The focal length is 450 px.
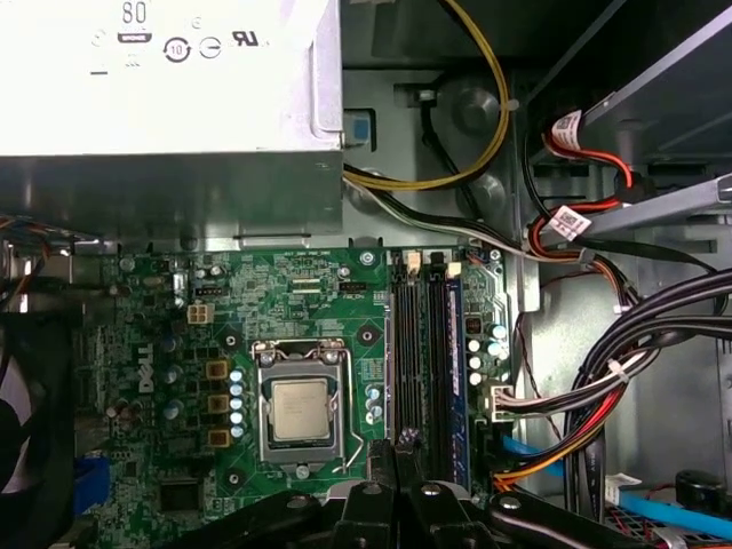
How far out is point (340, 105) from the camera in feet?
0.372

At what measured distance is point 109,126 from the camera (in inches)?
4.33

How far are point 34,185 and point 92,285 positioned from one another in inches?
4.41

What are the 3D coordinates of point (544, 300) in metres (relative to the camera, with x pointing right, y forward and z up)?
(0.108, 0.273, -0.012)

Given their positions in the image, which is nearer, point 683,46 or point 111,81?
point 111,81

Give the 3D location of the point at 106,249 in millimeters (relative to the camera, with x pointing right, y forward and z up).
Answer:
(-144, 249, 16)

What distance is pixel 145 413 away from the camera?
0.799ft

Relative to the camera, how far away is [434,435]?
245 millimetres

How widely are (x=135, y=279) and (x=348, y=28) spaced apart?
175 millimetres

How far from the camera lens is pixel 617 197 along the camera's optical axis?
0.192 metres

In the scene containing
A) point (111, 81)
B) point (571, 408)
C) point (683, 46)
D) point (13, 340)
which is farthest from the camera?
point (571, 408)

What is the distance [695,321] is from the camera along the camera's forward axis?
0.186 meters

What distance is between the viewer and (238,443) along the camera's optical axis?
0.245m

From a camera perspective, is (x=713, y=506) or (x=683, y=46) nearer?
(x=683, y=46)

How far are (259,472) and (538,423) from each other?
15.9 cm

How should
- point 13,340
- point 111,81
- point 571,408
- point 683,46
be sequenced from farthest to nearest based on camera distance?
point 571,408 → point 13,340 → point 683,46 → point 111,81

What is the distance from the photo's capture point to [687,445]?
280mm

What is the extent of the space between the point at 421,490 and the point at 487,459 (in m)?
0.137

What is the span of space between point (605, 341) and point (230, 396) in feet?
0.631

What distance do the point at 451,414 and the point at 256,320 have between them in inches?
4.60

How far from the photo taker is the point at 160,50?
0.365 feet

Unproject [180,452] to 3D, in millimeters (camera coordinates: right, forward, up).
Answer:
(-101, 244, -94)

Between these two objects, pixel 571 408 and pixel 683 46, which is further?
pixel 571 408
